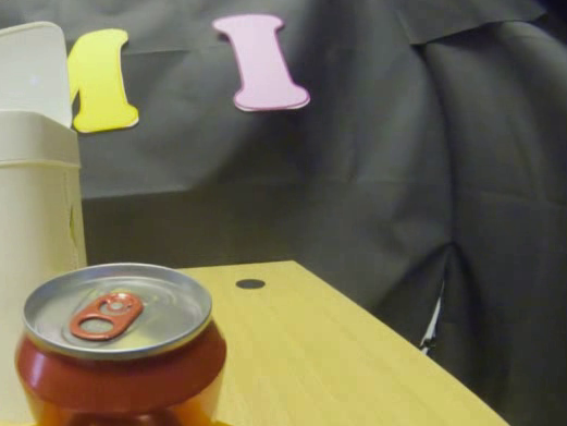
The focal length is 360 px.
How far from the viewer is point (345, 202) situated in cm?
81.6

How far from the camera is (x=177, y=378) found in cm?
7.4

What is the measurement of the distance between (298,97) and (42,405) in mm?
796

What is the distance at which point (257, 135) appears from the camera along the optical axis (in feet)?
2.483

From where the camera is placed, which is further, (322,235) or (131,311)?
(322,235)

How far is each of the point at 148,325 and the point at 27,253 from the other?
0.192 meters

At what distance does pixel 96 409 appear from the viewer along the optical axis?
60mm

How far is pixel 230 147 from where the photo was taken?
747 millimetres

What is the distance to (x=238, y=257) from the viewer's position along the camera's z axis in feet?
2.568

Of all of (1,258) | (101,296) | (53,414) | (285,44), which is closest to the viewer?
(53,414)

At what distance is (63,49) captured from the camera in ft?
1.082

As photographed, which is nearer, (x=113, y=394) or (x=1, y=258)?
(x=113, y=394)

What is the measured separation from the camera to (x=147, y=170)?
713mm

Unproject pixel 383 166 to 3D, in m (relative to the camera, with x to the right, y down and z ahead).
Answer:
(0.255, -0.134, 0.826)

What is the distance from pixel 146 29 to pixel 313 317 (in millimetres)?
783

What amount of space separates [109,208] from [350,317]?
0.557 m

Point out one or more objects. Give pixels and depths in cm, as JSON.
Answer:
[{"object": "red pop can", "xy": [121, 387], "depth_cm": 6.5}, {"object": "wooden table", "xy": [359, 382], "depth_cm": 32.8}]

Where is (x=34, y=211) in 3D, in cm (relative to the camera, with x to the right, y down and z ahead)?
(-17.9, -0.7, 20.7)
